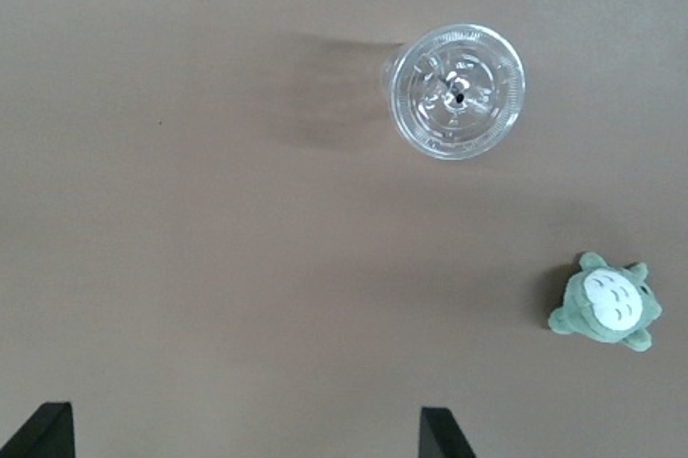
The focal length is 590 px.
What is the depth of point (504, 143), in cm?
58.9
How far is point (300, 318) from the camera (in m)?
0.636
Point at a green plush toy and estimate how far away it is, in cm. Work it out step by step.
Location: (611, 306)
Edges: (566, 290), (661, 311)
Apparent size = √((661 − 566)² + (311 − 290)²) = 97 px
Real size ≈ 10.3 cm
Distance = focal length × real size / apparent size = 590 × 10.3 / 97 = 62.6 cm
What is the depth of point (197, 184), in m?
0.585
